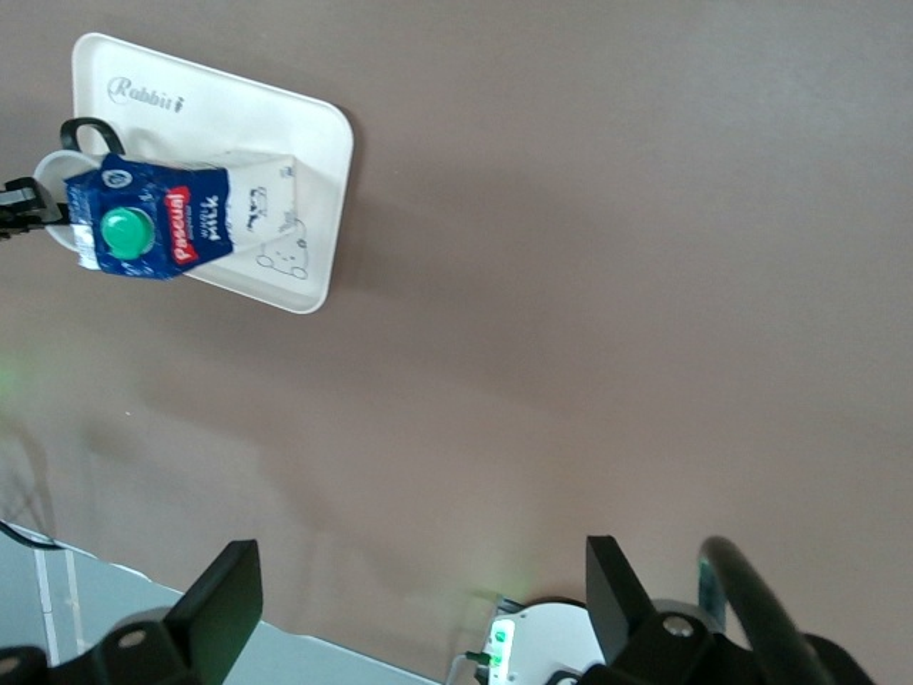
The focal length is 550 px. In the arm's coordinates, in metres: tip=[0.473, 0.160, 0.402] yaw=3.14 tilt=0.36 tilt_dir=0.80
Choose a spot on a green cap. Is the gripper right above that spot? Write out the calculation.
Green cap: at (129, 234)
Going straight down, the gripper lands at: (551, 256)
Gap right in the picture ≈ -0.279 m
Gap up in the picture ≈ 0.050 m
Picture right, in the arm's axes = (cos(yaw), sin(yaw)) = (cos(3.14), sin(3.14)) = (-1.000, 0.002)
Picture up, in the arm's axes = (-sin(yaw), cos(yaw)) = (-0.002, -1.000)
Move = gap right × picture right + gap up × picture up = -0.279 × (-1.000, 0.002) + 0.050 × (-0.002, -1.000) = (0.279, -0.051) m
Target = tip + move = (0.473, 0.160) + (0.279, -0.051) = (0.752, 0.109) m
Distance to move = √(0.279² + (-0.051)²) = 0.284 m
Lined up (within 0.02 m)? 0.284 ≥ 0.02, so no
